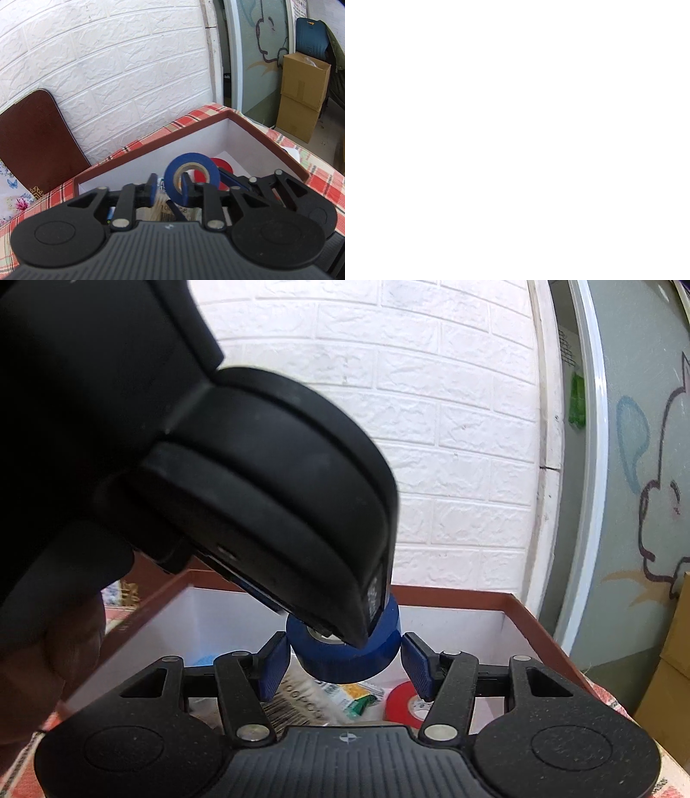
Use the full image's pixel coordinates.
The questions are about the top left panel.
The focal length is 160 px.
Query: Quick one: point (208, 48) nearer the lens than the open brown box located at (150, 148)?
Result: No.
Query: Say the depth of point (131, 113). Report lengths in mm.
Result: Around 435mm.
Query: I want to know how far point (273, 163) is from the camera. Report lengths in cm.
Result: Around 20.9cm.
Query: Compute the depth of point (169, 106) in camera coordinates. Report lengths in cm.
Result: Around 49.9cm.
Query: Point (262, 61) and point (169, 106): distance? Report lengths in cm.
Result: Around 60.4cm.
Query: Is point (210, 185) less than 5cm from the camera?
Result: No.
